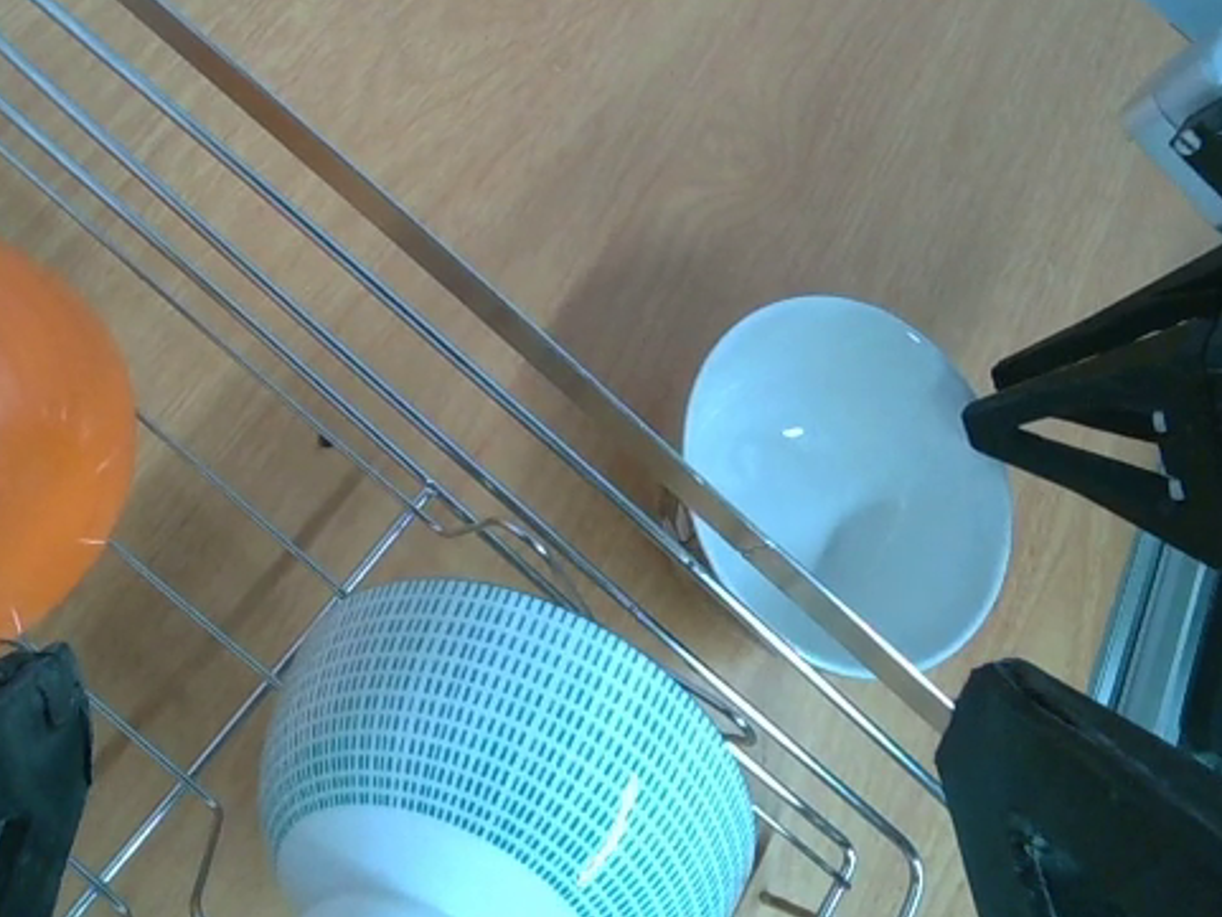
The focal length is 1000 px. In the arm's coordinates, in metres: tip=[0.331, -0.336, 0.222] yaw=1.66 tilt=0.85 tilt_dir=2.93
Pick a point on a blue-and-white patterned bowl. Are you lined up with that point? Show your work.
Blue-and-white patterned bowl: pixel (501, 798)
Spot straight below the gripper: (344, 716)
Gap right in the image ≈ 0.027 m
Gap up in the image ≈ -0.013 m
Image right, in the arm's axes = (cos(yaw), sin(yaw)) = (cos(1.66), sin(1.66)) = (-0.089, 0.996)
Image up, in the arm's axes = (-sin(yaw), cos(yaw)) = (-0.996, -0.089)
Move = gap right × image right + gap up × image up = 0.027 × (-0.089, 0.996) + (-0.013) × (-0.996, -0.089) = (0.011, 0.028) m
Goal = tip + move = (0.331, -0.336) + (0.011, 0.028) = (0.342, -0.308) m
Length of the move = √(0.011² + 0.028²) = 0.030 m
Lined up (within 0.02 m)? 0.030 ≥ 0.02, so no
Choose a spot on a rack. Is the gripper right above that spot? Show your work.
Rack: pixel (54, 140)
Spot straight below the gripper: (344, 716)
Gap right in the image ≈ -0.085 m
Gap up in the image ≈ 0.169 m
Image right, in the arm's axes = (cos(yaw), sin(yaw)) = (cos(1.66), sin(1.66)) = (-0.089, 0.996)
Image up, in the arm's axes = (-sin(yaw), cos(yaw)) = (-0.996, -0.089)
Move = gap right × image right + gap up × image up = -0.085 × (-0.089, 0.996) + 0.169 × (-0.996, -0.089) = (-0.161, -0.100) m
Goal = tip + move = (0.331, -0.336) + (-0.161, -0.100) = (0.170, -0.436) m
Length of the move = √((-0.161)² + (-0.100)²) = 0.190 m
Lined up (within 0.02 m)? 0.190 ≥ 0.02, so no
